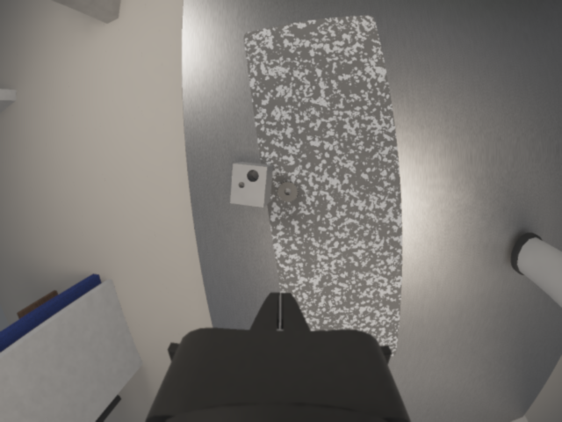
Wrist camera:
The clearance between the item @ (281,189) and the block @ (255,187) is 12 millimeters.
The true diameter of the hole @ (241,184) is 10 millimeters.
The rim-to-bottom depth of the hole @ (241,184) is 15 millimeters.
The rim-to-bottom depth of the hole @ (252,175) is 34 millimeters.
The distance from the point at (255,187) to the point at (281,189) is 53 millimeters.
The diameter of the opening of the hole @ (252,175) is 19 millimeters.
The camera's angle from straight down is 16 deg.
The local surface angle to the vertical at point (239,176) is 90 deg.
